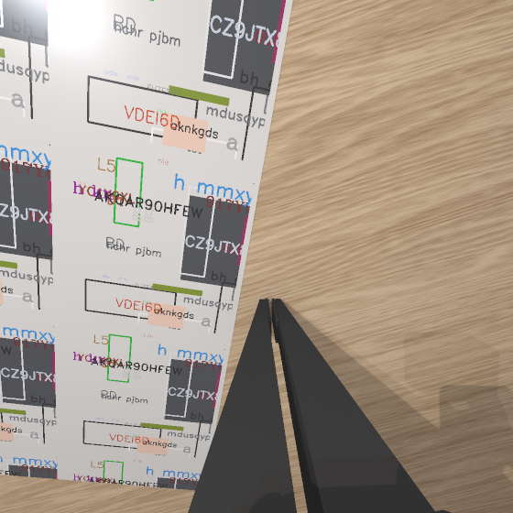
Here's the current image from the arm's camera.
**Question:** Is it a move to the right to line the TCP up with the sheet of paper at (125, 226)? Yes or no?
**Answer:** No

